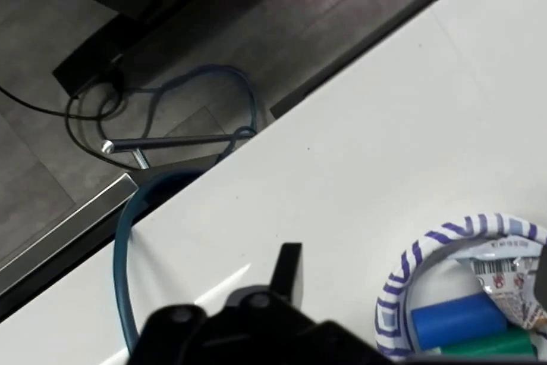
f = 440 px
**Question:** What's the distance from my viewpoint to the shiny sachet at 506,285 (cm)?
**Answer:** 28.5 cm

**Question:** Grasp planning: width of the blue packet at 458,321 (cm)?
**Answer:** 3.0 cm

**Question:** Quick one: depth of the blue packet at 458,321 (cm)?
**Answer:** 30.3 cm

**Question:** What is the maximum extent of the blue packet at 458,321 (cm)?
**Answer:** 6.0 cm

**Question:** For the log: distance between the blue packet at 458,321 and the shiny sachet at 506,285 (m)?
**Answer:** 0.042 m

